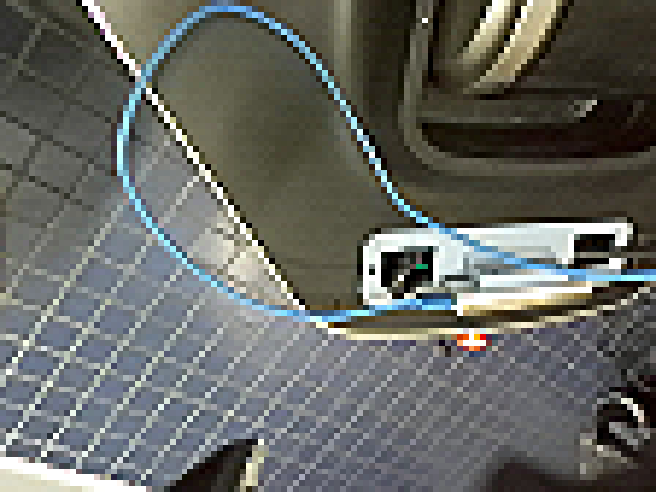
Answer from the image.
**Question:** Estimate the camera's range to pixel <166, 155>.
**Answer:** 61.6 cm

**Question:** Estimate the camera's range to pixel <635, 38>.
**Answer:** 24.8 cm

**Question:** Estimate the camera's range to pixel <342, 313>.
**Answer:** 33.7 cm

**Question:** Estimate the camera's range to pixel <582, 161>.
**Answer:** 33.8 cm

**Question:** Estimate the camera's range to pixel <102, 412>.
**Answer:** 74.8 cm

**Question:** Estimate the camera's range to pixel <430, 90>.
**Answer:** 35.5 cm

